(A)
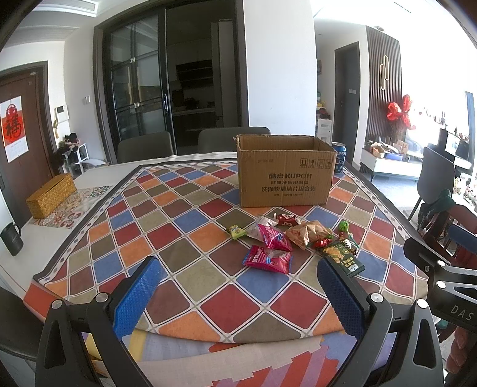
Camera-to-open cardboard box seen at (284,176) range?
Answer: Roughly 42.2cm.
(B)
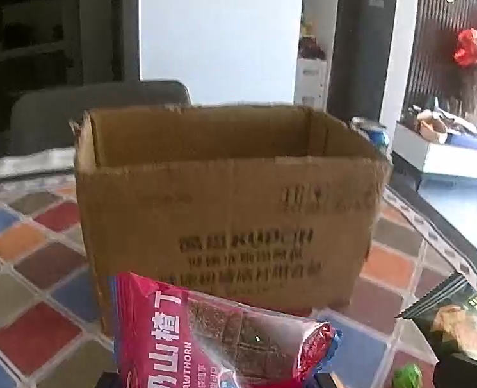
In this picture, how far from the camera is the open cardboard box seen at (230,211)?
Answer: Roughly 27.1cm.
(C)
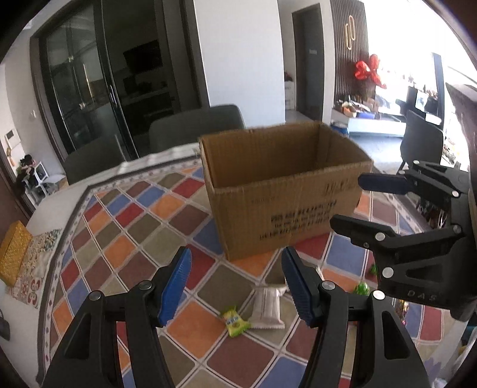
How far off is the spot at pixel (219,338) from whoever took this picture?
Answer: Roughly 19.8cm.
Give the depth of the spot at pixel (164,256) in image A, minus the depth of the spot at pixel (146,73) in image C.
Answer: -203.1cm.
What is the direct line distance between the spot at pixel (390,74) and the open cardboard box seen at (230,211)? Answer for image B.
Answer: Roughly 274.9cm.
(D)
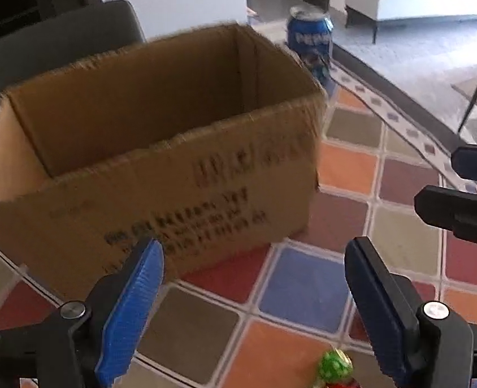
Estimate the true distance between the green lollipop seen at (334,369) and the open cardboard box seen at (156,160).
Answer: Roughly 17.9cm.
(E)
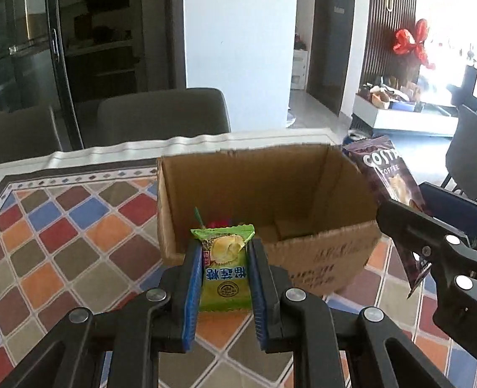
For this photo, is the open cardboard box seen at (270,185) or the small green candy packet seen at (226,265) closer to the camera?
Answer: The small green candy packet.
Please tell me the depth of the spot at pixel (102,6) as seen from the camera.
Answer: Roughly 226.5cm.
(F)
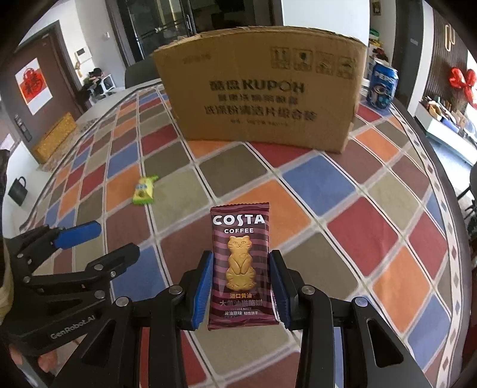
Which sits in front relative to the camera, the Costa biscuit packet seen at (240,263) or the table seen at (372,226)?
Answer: The Costa biscuit packet.
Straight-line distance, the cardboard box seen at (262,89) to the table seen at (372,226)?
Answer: Roughly 18.3cm.
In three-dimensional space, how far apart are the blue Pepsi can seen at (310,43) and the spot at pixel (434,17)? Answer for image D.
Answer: Roughly 248.8cm.
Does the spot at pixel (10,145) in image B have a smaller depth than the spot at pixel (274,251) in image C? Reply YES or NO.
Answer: NO.
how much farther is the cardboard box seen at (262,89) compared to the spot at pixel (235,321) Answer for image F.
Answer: Roughly 6.6cm.
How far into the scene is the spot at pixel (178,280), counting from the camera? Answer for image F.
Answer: Roughly 15.1cm.
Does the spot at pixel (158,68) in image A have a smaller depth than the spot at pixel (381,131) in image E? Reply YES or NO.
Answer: YES.
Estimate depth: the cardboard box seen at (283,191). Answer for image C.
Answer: Roughly 19.6cm.
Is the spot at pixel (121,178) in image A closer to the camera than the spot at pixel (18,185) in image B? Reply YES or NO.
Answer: NO.
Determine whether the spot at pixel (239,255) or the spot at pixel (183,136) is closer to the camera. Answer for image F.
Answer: The spot at pixel (239,255).
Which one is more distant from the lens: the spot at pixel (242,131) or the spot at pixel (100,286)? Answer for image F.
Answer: The spot at pixel (242,131).
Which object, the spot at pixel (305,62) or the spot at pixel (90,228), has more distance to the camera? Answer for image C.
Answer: The spot at pixel (305,62).
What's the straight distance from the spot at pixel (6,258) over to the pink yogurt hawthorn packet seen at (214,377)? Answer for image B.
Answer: Roughly 39.0cm.
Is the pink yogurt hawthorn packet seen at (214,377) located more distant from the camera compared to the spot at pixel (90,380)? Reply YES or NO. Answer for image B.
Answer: NO.
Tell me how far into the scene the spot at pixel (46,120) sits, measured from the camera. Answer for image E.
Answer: Roughly 63.3cm.
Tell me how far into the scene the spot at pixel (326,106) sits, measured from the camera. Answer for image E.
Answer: Roughly 305.6cm.
